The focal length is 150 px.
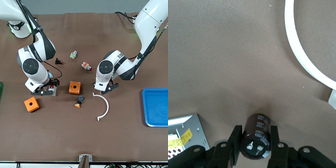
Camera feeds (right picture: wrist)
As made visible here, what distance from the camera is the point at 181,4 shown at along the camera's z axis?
16.3 centimetres

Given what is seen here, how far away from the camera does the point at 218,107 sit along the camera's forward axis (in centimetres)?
18.6

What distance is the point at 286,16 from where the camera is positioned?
13.1cm

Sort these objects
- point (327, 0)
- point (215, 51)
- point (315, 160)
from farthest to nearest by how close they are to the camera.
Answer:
point (215, 51), point (327, 0), point (315, 160)

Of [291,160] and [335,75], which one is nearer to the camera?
[291,160]

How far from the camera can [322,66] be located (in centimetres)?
15.1

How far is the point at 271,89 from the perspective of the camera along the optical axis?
168 mm

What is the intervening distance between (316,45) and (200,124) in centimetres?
16.9

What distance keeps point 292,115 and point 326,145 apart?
5.9 cm

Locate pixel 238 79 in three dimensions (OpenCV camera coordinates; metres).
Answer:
(-0.015, -0.005, 0.172)

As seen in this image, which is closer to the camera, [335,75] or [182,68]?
[335,75]

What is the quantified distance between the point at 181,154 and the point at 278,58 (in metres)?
0.12

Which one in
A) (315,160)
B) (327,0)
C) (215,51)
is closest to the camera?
(315,160)

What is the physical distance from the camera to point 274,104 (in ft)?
0.56

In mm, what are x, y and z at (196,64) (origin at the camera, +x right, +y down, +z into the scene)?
(-64, -23, 177)

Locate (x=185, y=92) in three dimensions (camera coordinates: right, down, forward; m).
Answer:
(-0.082, 0.010, 0.188)

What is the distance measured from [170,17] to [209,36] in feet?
0.16

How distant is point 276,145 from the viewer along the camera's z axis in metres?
0.12

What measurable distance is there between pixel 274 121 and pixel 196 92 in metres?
0.10

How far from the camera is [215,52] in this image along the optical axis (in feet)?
0.56

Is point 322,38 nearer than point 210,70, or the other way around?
point 322,38

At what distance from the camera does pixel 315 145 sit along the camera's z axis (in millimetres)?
175

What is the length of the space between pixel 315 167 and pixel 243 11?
152 mm
